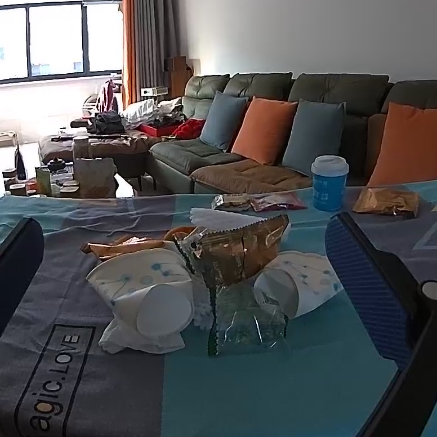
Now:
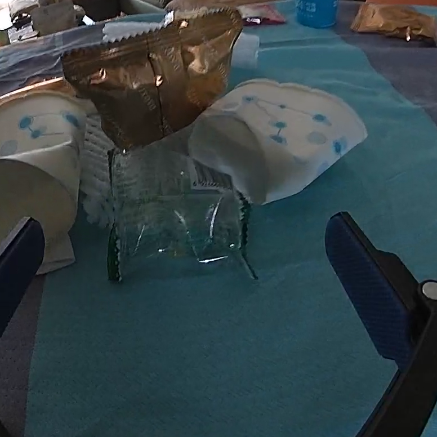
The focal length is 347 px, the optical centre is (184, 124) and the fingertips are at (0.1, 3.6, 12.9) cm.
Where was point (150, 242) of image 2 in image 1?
[233, 335]
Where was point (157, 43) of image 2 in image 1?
[247, 232]
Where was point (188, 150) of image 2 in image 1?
[255, 288]
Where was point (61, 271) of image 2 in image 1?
[176, 352]
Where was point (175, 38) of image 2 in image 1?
[256, 230]
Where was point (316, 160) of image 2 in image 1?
[324, 293]
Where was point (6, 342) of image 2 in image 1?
[143, 388]
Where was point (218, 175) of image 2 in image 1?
[272, 300]
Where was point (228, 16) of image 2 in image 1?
[282, 218]
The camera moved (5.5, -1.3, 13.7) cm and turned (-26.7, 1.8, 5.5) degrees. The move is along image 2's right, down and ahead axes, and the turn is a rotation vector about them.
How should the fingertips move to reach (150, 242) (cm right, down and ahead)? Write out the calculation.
Same point in image 1: (233, 335)
Lens distortion: too large to triangulate
Depth ≈ 14.8 cm
Right of the camera ≈ -1.5 cm
Down from the camera ≈ 5.3 cm
Offset = (right, down, depth) − fingertips = (-1.5, 5.3, 14.8) − (0.1, 3.6, 12.9) = (-1.6, 1.7, 1.9) cm
Between the fingers? no
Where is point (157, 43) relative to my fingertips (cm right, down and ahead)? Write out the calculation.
Same point in image 1: (247, 232)
Lens distortion: too large to triangulate
Depth ≈ 14.1 cm
Right of the camera = (x − centre x) × depth / focal length = (157 − 184) × 14.1 / 347 = -1.1 cm
Down from the camera = (y − centre y) × depth / focal length = (43 − 124) × 14.1 / 347 = -3.3 cm
Offset = (right, down, depth) − fingertips = (-1.1, -3.3, 14.1) − (0.1, 3.6, 12.9) = (-1.2, -6.9, 1.2) cm
Between the fingers? no
